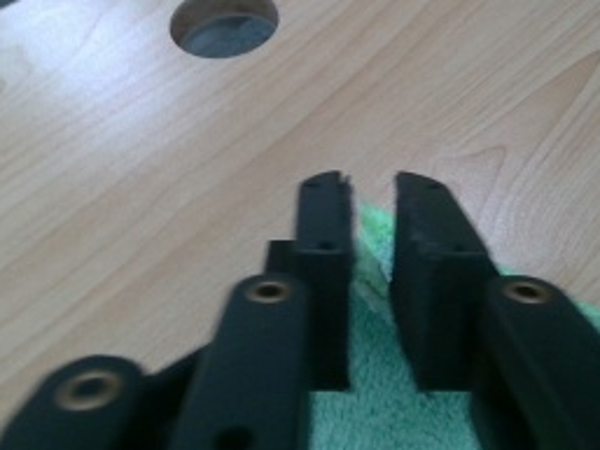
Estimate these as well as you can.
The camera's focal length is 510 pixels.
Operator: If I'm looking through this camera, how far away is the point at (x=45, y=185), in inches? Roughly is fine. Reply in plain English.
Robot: Looks like 8 in.
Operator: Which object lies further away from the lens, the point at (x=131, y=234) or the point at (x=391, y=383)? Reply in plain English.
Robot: That's the point at (x=131, y=234).
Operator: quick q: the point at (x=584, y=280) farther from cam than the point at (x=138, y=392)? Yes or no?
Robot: yes
